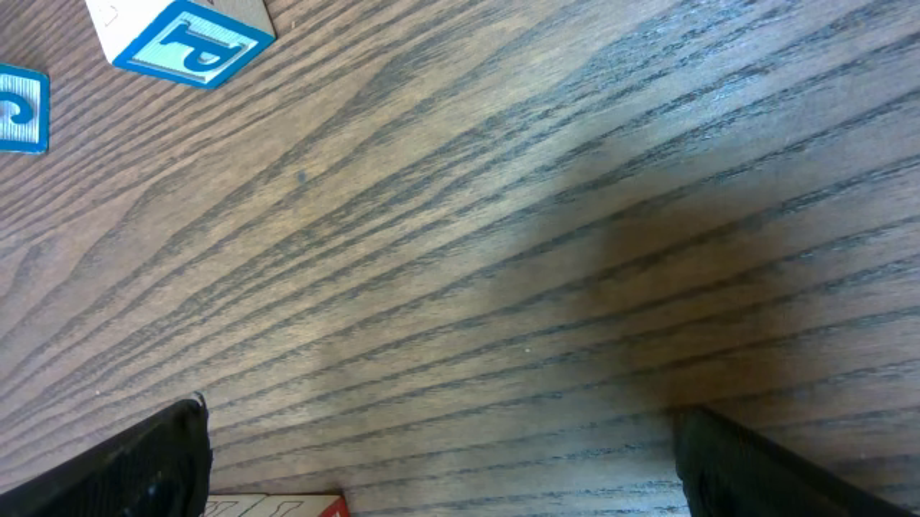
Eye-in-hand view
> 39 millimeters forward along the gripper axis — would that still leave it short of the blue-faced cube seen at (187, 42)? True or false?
True.
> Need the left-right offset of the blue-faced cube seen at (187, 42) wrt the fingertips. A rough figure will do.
Left: 0.07 meters.
